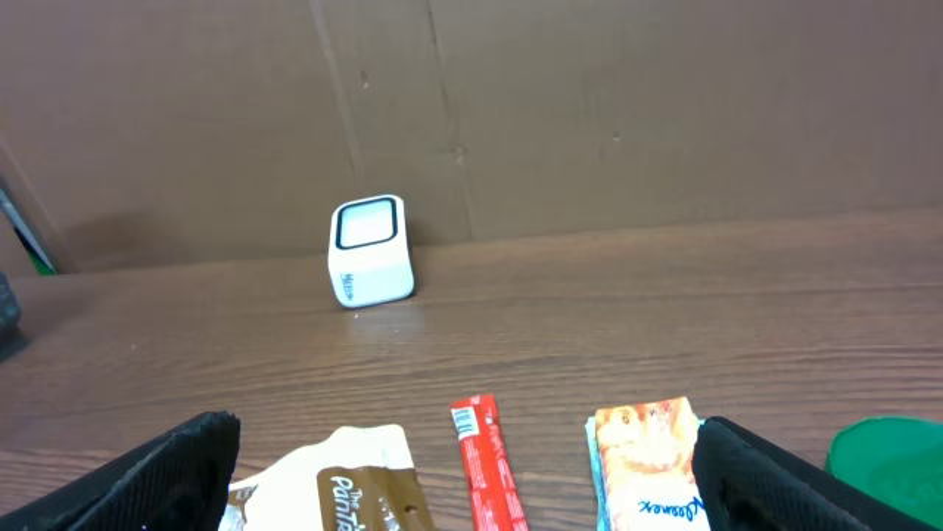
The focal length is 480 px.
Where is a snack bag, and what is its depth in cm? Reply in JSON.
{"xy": [342, 486], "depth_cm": 28.5}
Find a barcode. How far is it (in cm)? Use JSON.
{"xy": [463, 415], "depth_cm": 34.2}
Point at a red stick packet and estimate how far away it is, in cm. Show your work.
Location: (492, 488)
Opposite edges: (464, 470), (508, 461)
Size in pixels = sqrt((508 - 464)^2 + (470 - 461)^2) = 45 px
Real size ≈ 2.8 cm
Depth = focal length * real size / size in pixels = 480 * 2.8 / 45 = 29.9 cm
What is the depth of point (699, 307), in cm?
42.2
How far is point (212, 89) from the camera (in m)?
0.64
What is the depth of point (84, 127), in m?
0.71
